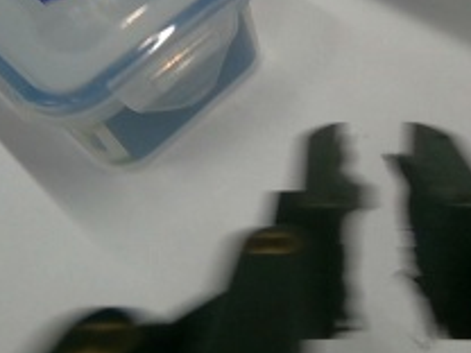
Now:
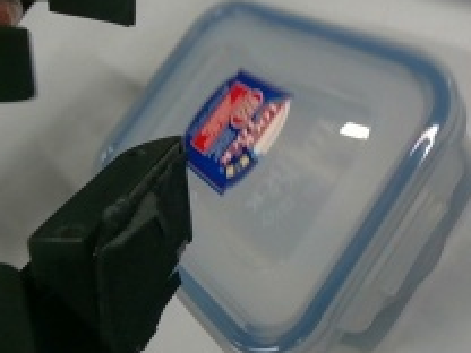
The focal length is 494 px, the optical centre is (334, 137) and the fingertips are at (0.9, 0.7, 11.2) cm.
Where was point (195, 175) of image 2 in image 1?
out of view
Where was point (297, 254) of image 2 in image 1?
[96, 49]
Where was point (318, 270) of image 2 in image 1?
[110, 58]
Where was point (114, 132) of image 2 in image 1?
out of view
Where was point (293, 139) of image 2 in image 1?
out of view
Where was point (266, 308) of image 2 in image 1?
[57, 79]
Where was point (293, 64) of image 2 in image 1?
out of view
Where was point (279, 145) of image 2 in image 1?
out of view
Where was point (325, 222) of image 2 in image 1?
[126, 31]
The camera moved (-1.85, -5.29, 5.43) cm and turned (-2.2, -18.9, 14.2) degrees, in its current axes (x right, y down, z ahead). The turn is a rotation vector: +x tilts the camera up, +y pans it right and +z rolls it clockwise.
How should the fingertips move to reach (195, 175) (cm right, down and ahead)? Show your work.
Same point in image 1: out of view, so can't triangulate
Depth by eye ≈ 15.5 cm
Right of the camera = (x - centre x) * depth / focal length = (195 - 334) * 15.5 / 494 = -4.4 cm
Down from the camera = (y - centre y) * depth / focal length = (175 - 137) * 15.5 / 494 = 1.2 cm
From the fingertips = (right, down, depth) - fingertips = (-4.4, 1.2, 15.5) - (0.9, 0.7, 11.2) = (-5.3, 0.5, 4.3) cm
Would the fingertips close on that exact spot? no
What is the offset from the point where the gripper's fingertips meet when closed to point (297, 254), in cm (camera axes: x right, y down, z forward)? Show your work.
Same point in image 1: (96, 49)
Lens distortion: small
Without the rotation = (96, 49) rotated by (2.2, 18.9, -14.2) degrees = (258, 76)
Shift in y = 76 - 254 = -178 px
Pixels from centre = 76 - 137 = -61 px
Depth = (focal length * move down - pixels from centre * move ahead) / shift = (494 * (-5.29) - (-61) * 5.43) / (-178) = (-2613.26 - (-331.23)) / (-178) = -2282.03 / (-178) = 12.8 cm
Right of the camera = (x - centre x) * depth / focal length = (297 - 334) * 12.8 / 494 = -1.0 cm
Down from the camera = (y - centre y) * depth / focal length = (254 - 137) * 12.8 / 494 = 3.0 cm
From the fingertips = (right, down, depth) - fingertips = (-1.0, 3.0, 12.8) - (0.9, 0.7, 11.2) = (-1.9, 2.3, 1.6) cm
Would the fingertips close on that exact spot? no
